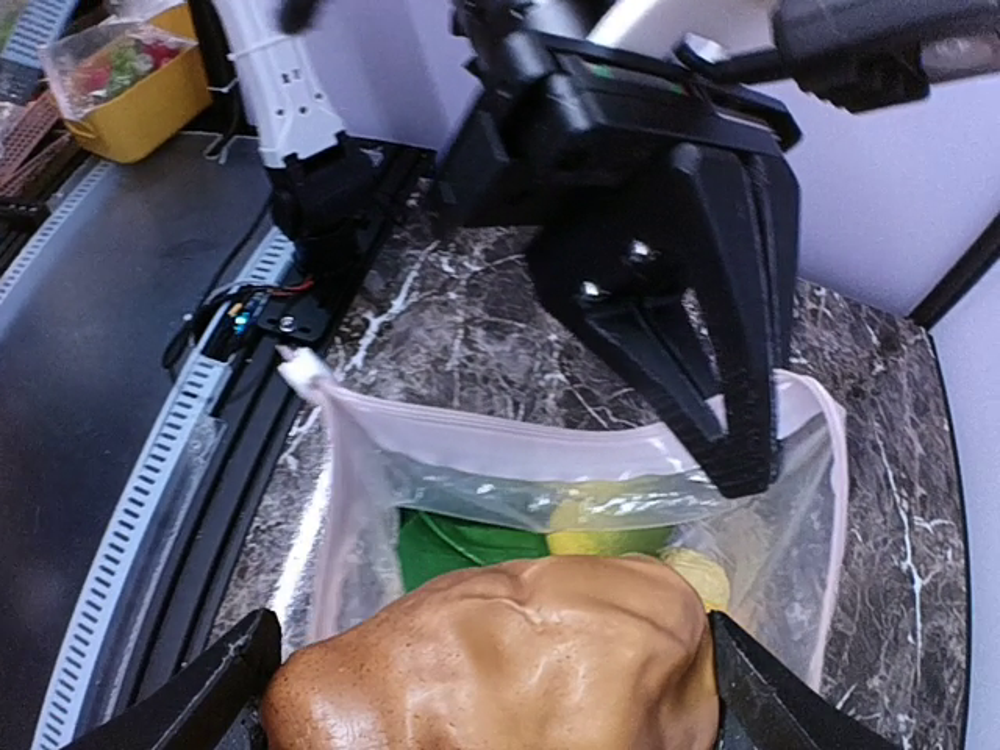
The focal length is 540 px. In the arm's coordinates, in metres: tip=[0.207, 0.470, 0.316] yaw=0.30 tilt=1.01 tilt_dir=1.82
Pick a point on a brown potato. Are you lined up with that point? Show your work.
Brown potato: pixel (500, 657)
Where the gripper would land if lowered vertically: (487, 647)
Error right in the picture ~ 0.000 m
Error up in the picture ~ -0.003 m
Picture right, in the arm's axes = (cos(yaw), sin(yaw)) = (cos(0.30), sin(0.30)) = (0.955, 0.296)
Picture up, in the arm's axes = (-sin(yaw), cos(yaw)) = (-0.296, 0.955)
Move = error right * picture right + error up * picture up = 0.000 * (0.955, 0.296) + (-0.003) * (-0.296, 0.955) = (0.001, -0.003) m
Target = tip + move = (0.207, 0.470) + (0.001, -0.003) = (0.208, 0.467) m
Distance to move = sqrt(0.001**2 + (-0.003)**2) = 0.003 m
Lined up (within 0.02 m)? 0.003 < 0.02, so yes
